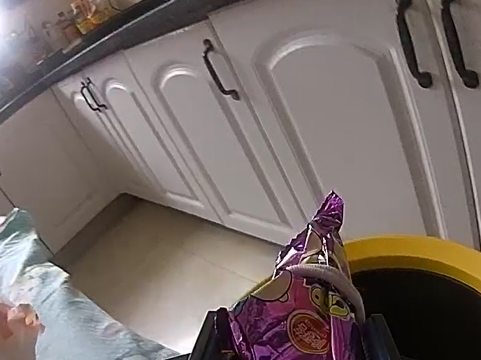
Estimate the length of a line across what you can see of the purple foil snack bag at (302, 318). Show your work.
Actual size ~ 3.5 cm
Edges: (231, 329), (355, 310)
Size in pixels = sqrt((355 - 231)**2 + (329 - 310)**2) = 125 px
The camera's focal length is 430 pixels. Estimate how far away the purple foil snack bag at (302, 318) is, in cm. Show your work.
Depth = focal length * actual size / size in pixels = 430 * 3.5 / 125 = 12.0 cm
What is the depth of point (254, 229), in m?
1.163
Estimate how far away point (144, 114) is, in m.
1.115
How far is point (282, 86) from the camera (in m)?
0.678
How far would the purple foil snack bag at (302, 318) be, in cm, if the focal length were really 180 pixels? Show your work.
Depth = focal length * actual size / size in pixels = 180 * 3.5 / 125 = 5.0 cm
